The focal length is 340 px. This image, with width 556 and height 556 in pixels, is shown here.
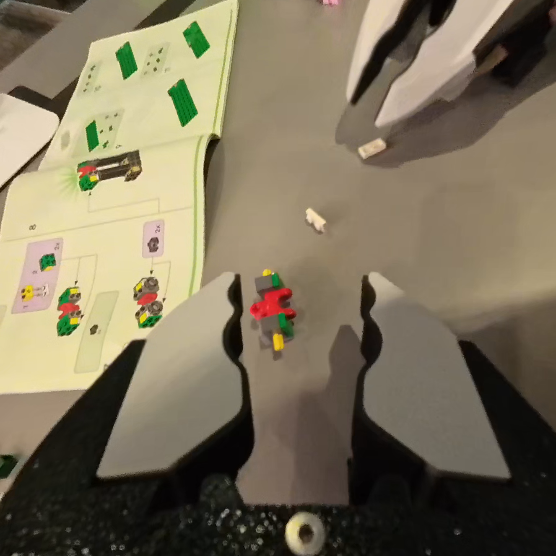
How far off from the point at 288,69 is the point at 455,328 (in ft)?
0.84

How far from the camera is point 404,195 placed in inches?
8.01

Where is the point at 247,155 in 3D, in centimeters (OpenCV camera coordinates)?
(-2.1, -9.1, 26.2)

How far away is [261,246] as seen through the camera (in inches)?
8.55

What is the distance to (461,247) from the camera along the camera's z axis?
177mm

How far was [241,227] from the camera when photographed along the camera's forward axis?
23.0cm

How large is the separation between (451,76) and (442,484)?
192 millimetres

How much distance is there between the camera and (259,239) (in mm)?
220

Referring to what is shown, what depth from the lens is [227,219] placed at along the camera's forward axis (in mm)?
237

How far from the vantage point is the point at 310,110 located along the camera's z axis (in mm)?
265

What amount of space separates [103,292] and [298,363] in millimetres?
146

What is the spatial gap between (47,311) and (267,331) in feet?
0.56

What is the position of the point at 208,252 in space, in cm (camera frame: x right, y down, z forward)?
(-4.5, -1.6, 22.8)

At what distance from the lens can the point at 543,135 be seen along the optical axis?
0.637ft

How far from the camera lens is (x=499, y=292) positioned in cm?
16.0

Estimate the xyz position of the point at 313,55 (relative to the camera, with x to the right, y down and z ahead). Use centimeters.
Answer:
(3.2, -18.7, 29.7)
